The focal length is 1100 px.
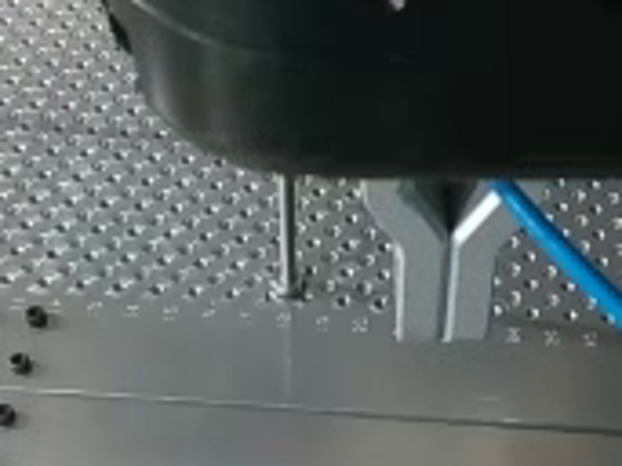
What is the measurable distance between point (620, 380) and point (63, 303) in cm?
29.0

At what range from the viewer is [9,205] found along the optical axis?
636 mm

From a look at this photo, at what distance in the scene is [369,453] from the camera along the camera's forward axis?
0.524 meters

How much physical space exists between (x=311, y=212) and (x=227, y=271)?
0.063 m

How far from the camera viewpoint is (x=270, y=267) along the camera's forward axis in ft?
1.984

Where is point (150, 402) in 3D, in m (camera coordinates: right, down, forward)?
(-0.079, 0.083, 0.546)

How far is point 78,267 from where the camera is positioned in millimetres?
604

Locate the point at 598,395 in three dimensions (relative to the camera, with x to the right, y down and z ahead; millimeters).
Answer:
(143, 81, 545)

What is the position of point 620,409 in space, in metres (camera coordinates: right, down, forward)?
(0.152, 0.087, 0.538)

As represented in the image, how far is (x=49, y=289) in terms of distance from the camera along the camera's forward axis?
1.947 ft

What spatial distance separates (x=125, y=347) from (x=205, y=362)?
0.042 metres

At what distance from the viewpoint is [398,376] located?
55.5cm

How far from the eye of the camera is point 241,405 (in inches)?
21.42

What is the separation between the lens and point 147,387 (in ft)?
1.807

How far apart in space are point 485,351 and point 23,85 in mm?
342

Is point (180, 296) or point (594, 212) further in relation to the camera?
point (594, 212)

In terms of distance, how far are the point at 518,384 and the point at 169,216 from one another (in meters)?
0.219

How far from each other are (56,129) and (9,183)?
51mm

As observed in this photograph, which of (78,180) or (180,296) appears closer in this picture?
(180,296)

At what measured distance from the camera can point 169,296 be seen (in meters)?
0.591
